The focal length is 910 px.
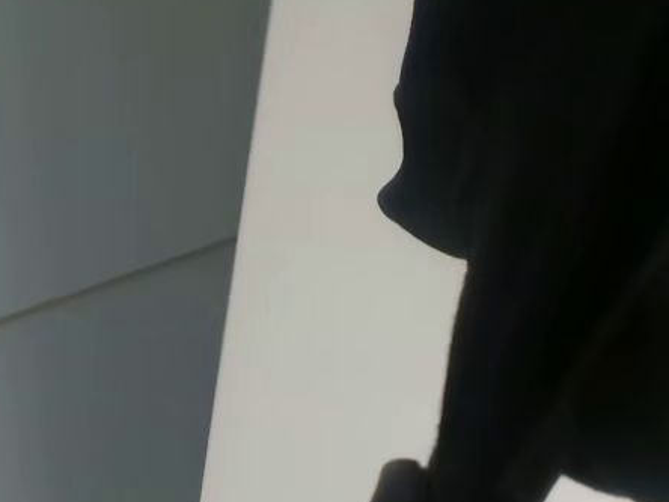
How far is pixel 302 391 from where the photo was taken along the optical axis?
0.444 m

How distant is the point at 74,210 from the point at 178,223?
0.284 feet

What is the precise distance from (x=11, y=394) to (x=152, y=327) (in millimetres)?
106

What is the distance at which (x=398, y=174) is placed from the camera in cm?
36.8

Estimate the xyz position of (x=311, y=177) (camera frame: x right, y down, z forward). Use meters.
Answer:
(-0.010, -0.032, 0.400)

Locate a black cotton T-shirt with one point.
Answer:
(603, 137)

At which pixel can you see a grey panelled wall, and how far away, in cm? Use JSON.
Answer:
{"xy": [61, 137], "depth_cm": 52.6}

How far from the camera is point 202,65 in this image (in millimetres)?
589

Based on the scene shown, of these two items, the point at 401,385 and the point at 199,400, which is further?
the point at 199,400

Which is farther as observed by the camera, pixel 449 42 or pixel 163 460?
pixel 163 460

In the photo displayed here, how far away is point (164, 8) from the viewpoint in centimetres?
54.7

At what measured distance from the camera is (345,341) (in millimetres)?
418

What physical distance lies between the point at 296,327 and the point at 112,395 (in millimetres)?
248

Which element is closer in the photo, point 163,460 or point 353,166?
point 353,166

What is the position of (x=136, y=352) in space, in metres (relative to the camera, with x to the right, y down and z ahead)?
(-0.135, 0.069, 0.637)

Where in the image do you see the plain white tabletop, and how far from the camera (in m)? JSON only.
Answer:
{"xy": [318, 361], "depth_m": 0.432}

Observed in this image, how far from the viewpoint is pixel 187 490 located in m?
0.742

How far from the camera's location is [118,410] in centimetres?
64.5

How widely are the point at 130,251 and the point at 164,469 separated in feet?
0.665

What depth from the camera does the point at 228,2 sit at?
58.6cm
